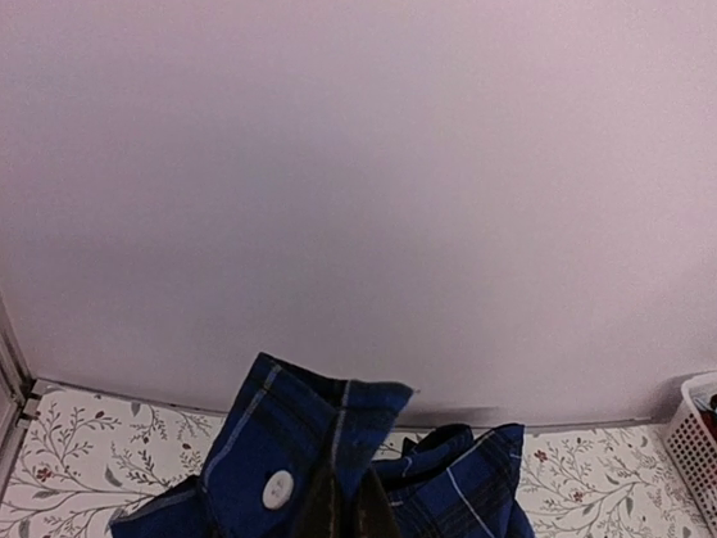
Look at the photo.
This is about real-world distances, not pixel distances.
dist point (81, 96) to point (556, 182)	14.3 inches
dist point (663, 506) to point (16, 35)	34.2 inches
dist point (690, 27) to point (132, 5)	16.1 inches
